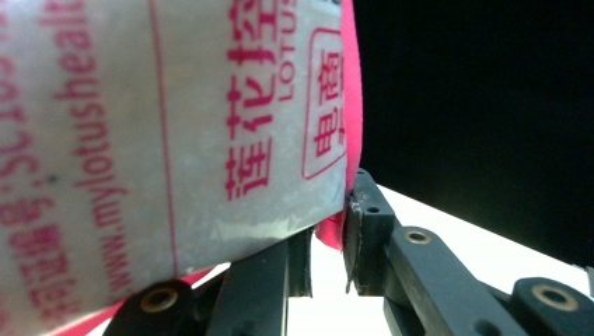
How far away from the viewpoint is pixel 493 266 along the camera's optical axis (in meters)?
0.25

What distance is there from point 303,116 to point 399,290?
0.154 ft

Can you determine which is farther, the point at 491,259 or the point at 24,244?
the point at 491,259

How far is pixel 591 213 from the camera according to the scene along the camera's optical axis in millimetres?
306

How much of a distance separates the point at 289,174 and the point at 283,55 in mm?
24

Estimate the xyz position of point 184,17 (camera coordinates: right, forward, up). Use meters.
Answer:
(-0.016, 0.042, 0.021)

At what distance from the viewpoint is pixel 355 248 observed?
0.08 m

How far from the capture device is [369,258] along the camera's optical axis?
0.08 metres

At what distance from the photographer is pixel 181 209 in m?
0.05

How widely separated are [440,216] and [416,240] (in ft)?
0.85

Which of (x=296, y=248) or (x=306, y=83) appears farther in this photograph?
(x=296, y=248)

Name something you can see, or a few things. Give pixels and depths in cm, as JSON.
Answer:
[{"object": "translucent plastic bag", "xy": [174, 119], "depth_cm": 4.6}]

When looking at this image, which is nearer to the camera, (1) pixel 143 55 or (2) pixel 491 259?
(1) pixel 143 55

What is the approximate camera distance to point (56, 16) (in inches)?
1.40

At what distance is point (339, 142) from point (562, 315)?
0.167 feet

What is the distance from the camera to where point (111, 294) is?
0.05 metres

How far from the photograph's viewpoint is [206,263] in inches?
2.42

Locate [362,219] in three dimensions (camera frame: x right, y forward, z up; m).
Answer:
(0.016, 0.075, -0.013)
